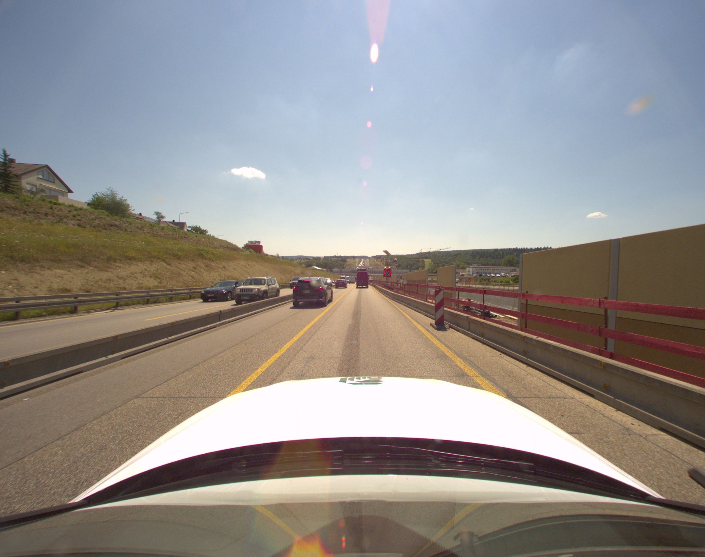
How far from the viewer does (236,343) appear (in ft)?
20.4

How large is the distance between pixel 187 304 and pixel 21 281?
310 inches

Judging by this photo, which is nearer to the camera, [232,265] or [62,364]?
[62,364]

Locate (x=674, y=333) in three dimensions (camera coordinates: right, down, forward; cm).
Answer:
(820, 143, 682)

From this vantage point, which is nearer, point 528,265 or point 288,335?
point 288,335

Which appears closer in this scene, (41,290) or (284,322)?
(284,322)

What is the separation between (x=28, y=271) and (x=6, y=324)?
905 centimetres

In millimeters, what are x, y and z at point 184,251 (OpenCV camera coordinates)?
(-22648, -3250, 34604)

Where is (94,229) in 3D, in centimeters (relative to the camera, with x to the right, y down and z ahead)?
(-3387, -596, 3399)

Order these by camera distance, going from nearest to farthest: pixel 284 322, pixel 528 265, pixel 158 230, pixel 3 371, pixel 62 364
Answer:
1. pixel 3 371
2. pixel 62 364
3. pixel 284 322
4. pixel 528 265
5. pixel 158 230

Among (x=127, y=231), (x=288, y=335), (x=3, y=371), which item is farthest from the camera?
(x=127, y=231)

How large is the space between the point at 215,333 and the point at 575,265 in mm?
12821

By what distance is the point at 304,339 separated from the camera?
6688 millimetres

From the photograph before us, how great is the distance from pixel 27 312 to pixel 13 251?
9005mm

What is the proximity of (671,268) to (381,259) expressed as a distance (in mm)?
41901

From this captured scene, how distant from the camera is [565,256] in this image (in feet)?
34.6

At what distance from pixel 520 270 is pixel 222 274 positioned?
35816mm

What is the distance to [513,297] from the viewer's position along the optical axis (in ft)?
22.7

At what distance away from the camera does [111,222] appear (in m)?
38.3

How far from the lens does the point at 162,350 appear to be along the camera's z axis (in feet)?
18.7

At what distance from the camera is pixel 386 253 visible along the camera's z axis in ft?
157

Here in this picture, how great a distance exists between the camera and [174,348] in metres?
5.95

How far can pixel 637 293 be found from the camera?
7761 mm
